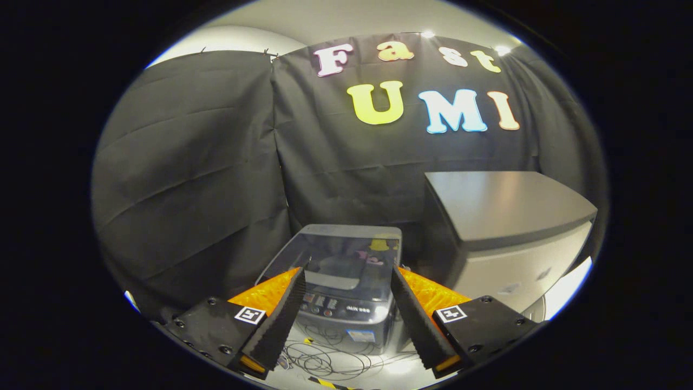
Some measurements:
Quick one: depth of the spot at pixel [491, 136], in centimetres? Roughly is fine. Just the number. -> 70
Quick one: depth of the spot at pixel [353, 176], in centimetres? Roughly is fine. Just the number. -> 102
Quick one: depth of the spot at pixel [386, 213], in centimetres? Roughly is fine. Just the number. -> 104
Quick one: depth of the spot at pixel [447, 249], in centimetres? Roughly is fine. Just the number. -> 23
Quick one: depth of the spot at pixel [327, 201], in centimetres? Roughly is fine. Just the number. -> 106
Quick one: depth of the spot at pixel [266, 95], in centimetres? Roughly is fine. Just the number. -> 83
